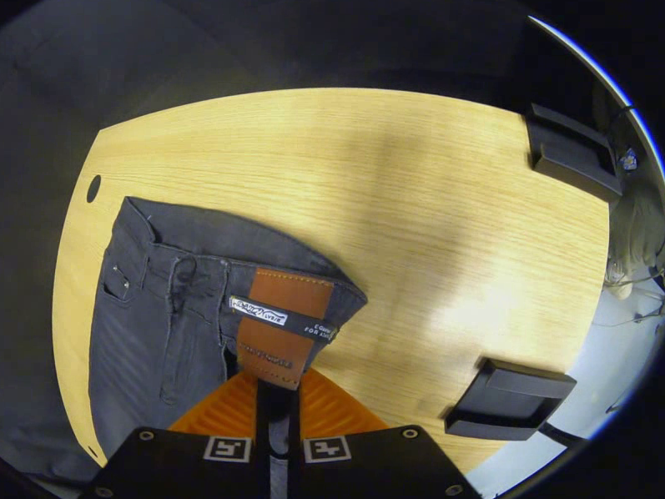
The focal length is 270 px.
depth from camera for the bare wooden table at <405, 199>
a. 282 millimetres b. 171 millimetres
b
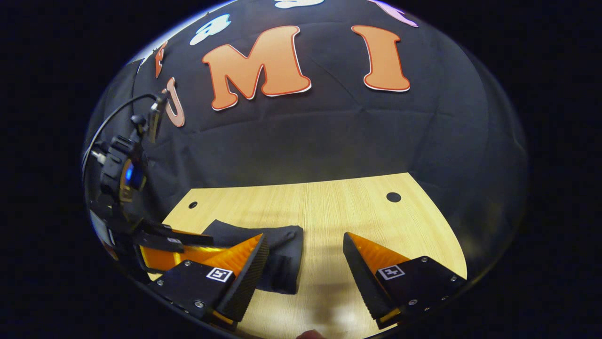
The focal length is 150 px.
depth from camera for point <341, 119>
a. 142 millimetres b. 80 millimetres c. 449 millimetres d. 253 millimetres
c
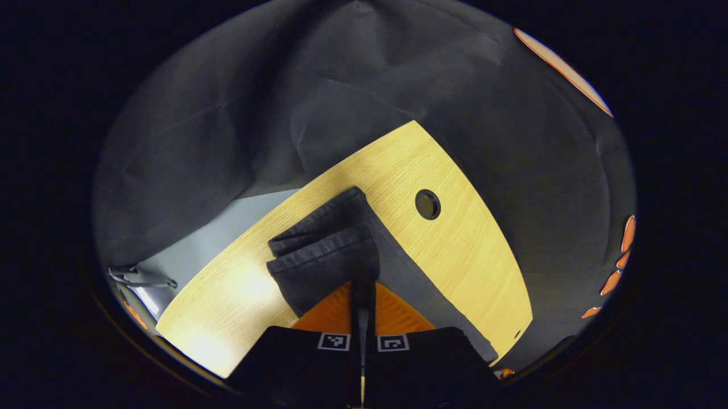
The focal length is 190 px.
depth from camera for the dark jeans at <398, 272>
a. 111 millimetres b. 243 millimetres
b
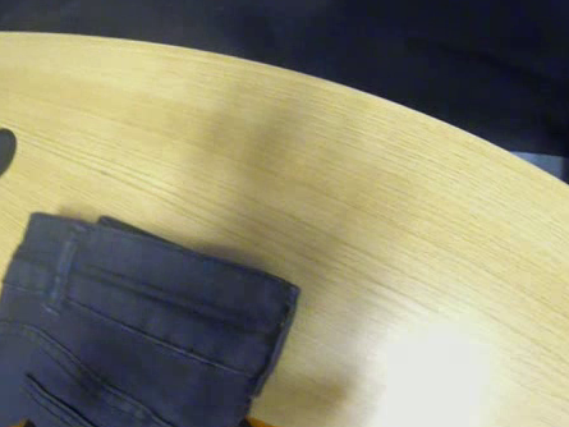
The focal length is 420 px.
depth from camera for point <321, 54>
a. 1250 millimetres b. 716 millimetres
b
